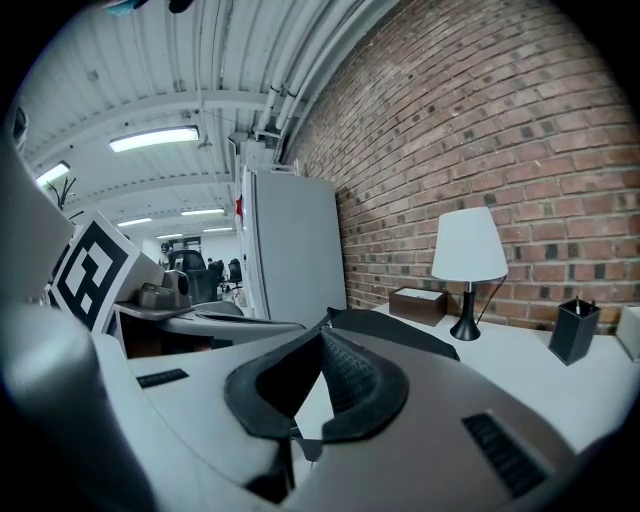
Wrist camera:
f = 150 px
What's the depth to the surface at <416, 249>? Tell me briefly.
Roughly 58.3 centimeters from the viewpoint.
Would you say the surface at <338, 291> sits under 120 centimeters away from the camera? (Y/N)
Y
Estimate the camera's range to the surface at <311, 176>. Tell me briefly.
135.8 centimeters or so.
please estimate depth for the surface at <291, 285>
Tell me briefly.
Roughly 78.9 centimeters.
